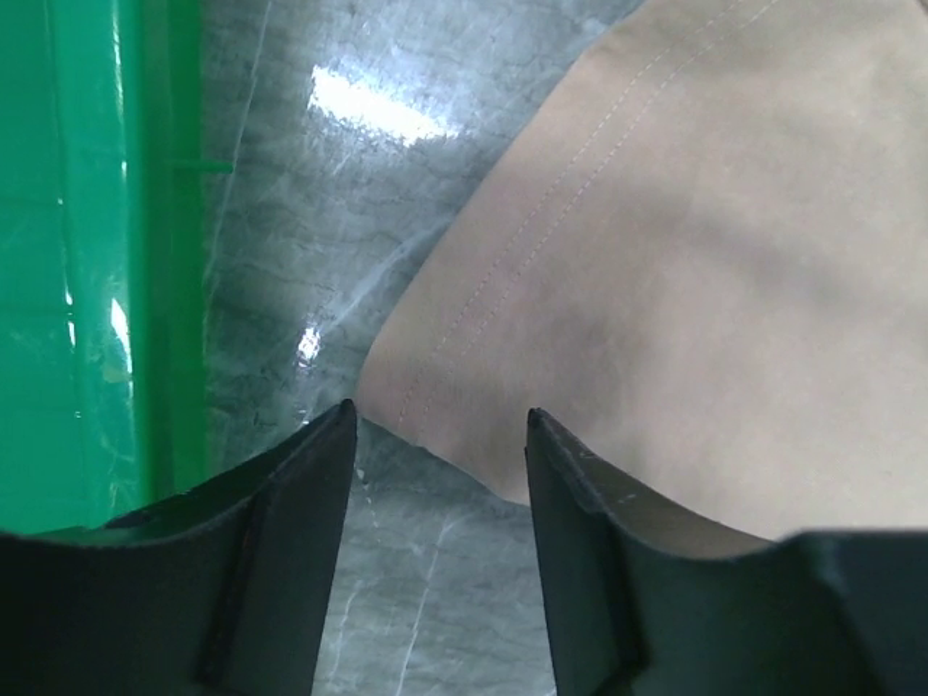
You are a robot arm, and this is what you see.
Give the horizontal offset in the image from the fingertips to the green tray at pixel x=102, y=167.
4.6 centimeters to the left

